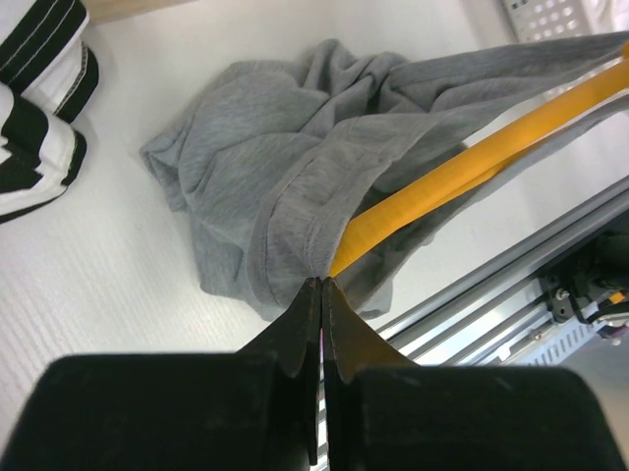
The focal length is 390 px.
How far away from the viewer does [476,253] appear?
387mm

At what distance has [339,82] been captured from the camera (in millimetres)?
273

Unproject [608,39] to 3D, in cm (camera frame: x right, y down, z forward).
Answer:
(16.2, -11.0, 21.3)

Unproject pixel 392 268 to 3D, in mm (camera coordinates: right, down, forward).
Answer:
(51, 22, 268)

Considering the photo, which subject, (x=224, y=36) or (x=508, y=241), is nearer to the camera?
(x=224, y=36)

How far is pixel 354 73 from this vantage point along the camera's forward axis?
28.3 centimetres

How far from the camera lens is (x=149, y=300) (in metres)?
0.278

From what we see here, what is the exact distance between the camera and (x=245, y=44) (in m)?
0.288

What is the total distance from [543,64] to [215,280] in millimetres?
263

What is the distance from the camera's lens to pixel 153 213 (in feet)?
0.901

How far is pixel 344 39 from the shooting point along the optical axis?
316mm

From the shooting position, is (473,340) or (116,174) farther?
(473,340)

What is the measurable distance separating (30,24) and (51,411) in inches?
9.44

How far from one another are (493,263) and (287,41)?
29.1 cm

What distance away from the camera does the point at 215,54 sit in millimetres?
281

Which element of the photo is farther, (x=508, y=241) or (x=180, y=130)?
(x=508, y=241)

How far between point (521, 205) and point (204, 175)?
33.0 cm
